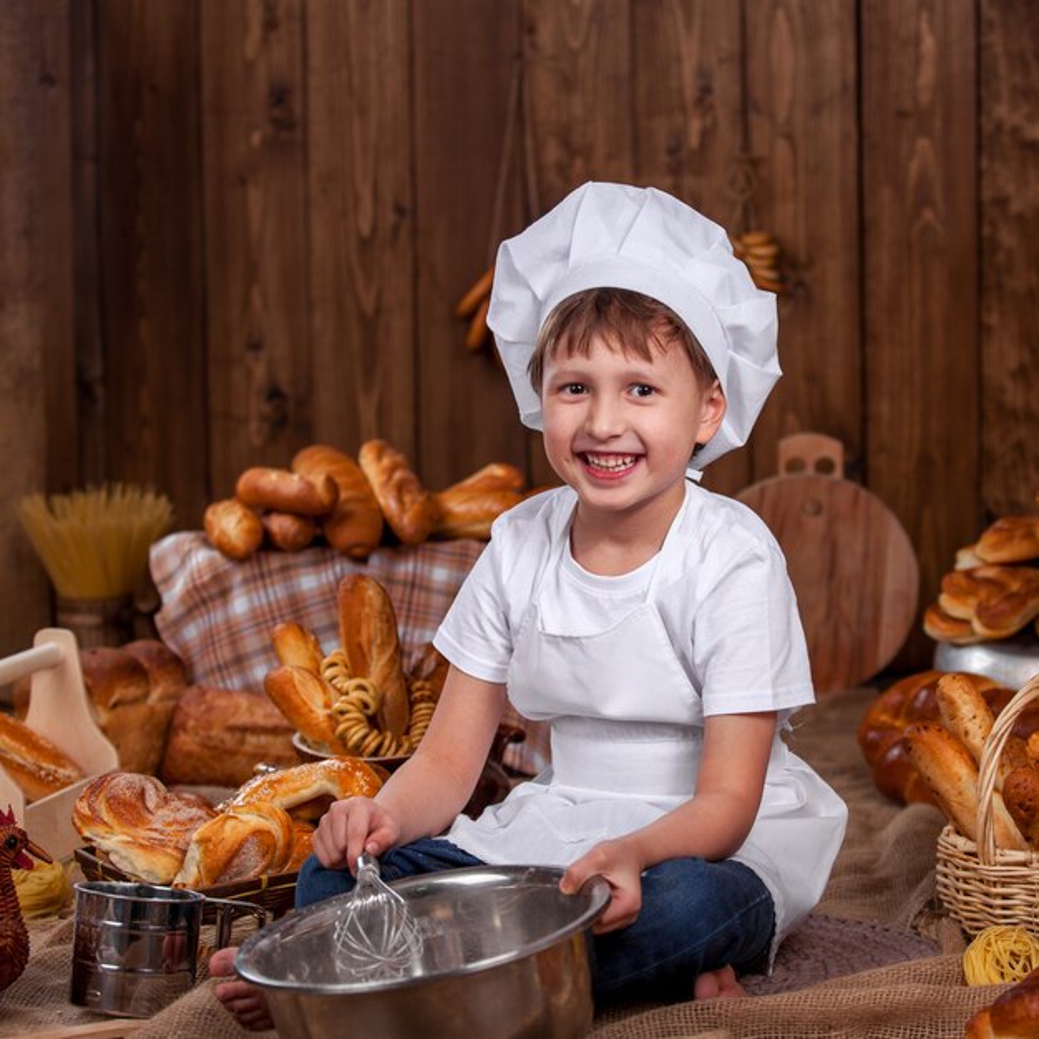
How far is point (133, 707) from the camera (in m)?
2.73
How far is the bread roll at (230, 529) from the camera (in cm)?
290.8
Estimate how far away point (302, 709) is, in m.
2.35
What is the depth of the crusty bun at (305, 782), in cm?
197.1
